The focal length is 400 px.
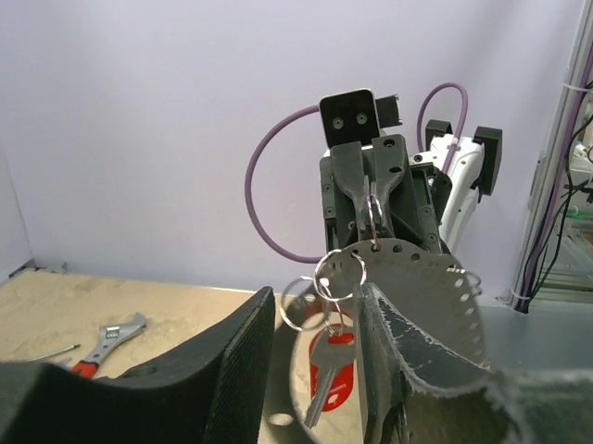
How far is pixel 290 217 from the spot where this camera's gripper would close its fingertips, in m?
0.636

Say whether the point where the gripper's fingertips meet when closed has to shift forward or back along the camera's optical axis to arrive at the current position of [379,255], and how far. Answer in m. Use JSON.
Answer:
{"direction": "forward", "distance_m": 0.024}

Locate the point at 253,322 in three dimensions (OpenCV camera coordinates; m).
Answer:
(-0.011, 0.027, 0.109)

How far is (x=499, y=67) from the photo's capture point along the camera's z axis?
2.002 ft

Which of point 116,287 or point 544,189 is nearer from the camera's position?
point 544,189

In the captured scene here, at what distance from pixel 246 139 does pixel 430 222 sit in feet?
1.783

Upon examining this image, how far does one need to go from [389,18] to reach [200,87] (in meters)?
0.338

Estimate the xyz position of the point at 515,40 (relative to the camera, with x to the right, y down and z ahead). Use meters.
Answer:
(0.344, -0.287, 0.592)

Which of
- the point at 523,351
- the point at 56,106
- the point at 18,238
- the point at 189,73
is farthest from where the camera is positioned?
the point at 18,238

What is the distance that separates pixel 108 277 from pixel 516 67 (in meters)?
0.851

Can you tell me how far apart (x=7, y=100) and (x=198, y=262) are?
457 mm

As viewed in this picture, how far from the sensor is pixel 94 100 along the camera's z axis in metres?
0.762

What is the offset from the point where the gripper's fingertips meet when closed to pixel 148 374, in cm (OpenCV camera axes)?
(-3.6, 0.3, -7.3)

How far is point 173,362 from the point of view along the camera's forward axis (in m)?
0.083

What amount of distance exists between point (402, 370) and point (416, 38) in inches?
25.76

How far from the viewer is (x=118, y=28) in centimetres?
70.2

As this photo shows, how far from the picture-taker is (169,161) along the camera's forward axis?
2.571 feet

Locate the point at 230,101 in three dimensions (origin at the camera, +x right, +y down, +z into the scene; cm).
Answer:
(-11.4, -21.1, 71.5)

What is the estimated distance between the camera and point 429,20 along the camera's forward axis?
606mm

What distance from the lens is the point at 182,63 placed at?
70.5 centimetres

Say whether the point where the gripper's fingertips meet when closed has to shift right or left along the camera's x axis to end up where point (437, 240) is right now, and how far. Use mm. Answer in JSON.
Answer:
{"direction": "right", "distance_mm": 77}

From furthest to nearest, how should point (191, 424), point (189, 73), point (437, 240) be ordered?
point (189, 73), point (437, 240), point (191, 424)

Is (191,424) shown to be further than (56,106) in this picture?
No

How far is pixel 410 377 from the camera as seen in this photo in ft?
0.229

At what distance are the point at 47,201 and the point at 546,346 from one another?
998 mm

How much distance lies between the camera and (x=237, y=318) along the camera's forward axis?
0.113 meters
